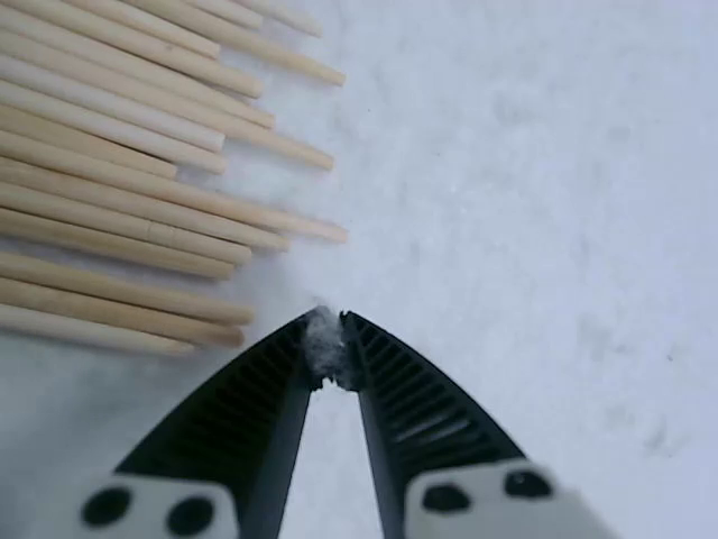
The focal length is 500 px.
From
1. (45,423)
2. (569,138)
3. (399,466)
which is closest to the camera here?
(399,466)

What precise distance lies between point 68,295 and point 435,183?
0.353ft

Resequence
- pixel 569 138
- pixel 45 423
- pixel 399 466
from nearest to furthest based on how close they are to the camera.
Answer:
pixel 399 466 < pixel 45 423 < pixel 569 138

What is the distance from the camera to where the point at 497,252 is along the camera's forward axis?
0.169 m

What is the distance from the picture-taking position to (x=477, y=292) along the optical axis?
16.6 cm

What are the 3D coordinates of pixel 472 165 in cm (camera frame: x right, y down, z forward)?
(3.4, -3.5, 16.8)

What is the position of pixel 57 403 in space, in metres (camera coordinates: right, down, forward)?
(-0.075, 0.032, 0.122)

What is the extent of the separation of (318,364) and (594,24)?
0.165 metres

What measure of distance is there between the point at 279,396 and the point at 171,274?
52mm

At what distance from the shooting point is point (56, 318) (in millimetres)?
120

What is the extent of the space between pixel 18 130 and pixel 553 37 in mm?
170

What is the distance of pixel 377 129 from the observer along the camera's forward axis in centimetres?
15.7

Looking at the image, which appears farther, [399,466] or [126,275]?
[126,275]

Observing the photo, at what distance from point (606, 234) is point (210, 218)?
139 millimetres

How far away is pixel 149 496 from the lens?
0.074 m

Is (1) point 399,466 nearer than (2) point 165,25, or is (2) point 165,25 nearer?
(1) point 399,466

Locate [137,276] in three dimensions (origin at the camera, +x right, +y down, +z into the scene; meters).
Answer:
(-0.059, 0.002, 0.130)

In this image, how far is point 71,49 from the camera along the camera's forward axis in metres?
0.125

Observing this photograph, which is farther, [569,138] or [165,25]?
[569,138]

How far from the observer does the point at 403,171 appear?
0.159 m

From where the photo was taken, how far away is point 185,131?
0.134 metres

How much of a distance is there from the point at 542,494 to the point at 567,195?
0.426 feet

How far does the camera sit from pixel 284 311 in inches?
5.64
